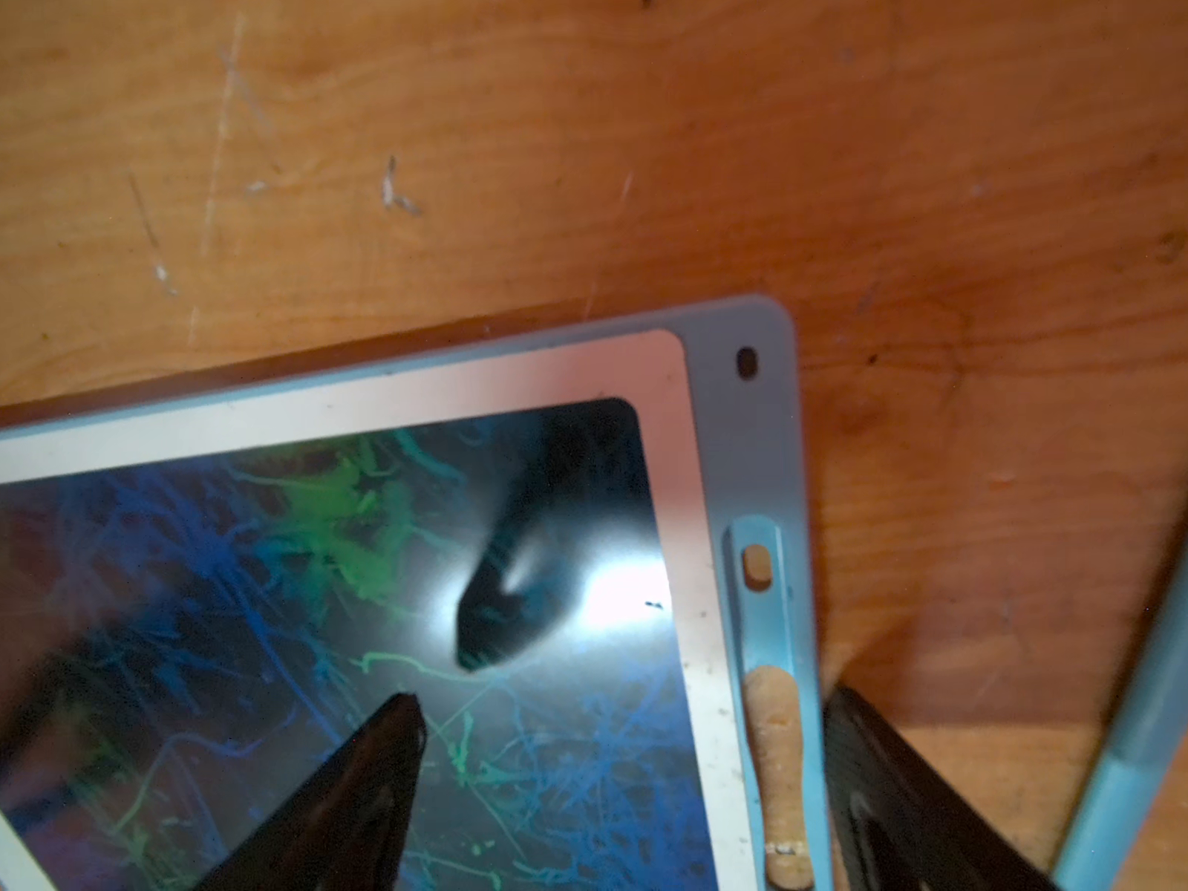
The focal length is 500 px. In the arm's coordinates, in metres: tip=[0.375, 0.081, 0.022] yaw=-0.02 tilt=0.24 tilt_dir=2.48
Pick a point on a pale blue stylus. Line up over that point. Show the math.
Pale blue stylus: pixel (1110, 827)
Spot straight below the gripper: (631, 705)
Offset right in the image ≈ 0.086 m
Offset up in the image ≈ -0.011 m
Image right, in the arm's axes = (cos(yaw), sin(yaw)) = (cos(-0.02), sin(-0.02)) = (1.000, -0.020)
Image up, in the arm's axes = (-sin(yaw), cos(yaw)) = (0.020, 1.000)
Move = offset right · image right + offset up · image up = 0.086 · (1.000, -0.020) + (-0.011) · (0.020, 1.000) = (0.086, -0.013) m
New position = tip + move = (0.375, 0.081) + (0.086, -0.013) = (0.461, 0.068) m
Distance to move = √(0.086² + (-0.013)²) = 0.087 m
Lined up before moving (within 0.02 m)? 0.087 ≥ 0.02, so no
